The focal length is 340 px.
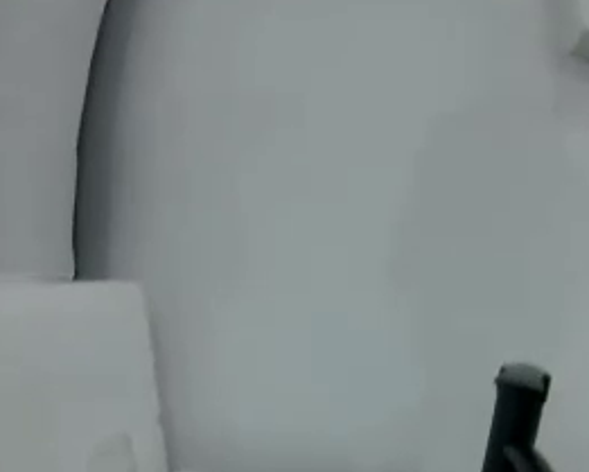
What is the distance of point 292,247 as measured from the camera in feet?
1.267

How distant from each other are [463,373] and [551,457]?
0.155 m

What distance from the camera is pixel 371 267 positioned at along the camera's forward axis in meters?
0.360

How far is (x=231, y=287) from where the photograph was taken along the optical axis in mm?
396

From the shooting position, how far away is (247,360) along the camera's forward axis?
14.78 inches

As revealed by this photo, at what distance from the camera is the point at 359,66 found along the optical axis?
0.407 meters

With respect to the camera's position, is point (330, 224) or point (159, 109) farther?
point (159, 109)

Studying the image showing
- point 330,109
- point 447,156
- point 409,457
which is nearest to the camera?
point 409,457

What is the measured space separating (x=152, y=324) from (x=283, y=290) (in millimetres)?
177

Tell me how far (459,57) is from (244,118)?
256 millimetres

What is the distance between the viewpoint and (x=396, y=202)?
36.7 centimetres

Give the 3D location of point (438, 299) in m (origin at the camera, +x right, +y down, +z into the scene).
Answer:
(0.151, 0.060, 0.336)

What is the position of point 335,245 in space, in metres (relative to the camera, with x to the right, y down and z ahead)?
(0.043, 0.009, 0.375)

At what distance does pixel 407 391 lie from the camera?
1.060ft

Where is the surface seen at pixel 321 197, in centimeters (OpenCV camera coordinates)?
(2.9, -4.2, 38.8)

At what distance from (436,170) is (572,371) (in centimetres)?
27.0

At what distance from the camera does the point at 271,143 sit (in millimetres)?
415

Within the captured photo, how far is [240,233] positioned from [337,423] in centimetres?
24.4

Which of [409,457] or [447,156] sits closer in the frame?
[409,457]

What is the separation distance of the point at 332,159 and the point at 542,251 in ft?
0.819

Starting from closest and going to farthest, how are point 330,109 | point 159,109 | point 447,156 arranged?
point 447,156
point 330,109
point 159,109

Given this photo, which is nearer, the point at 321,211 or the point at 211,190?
the point at 321,211

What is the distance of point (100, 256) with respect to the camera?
17.88 inches
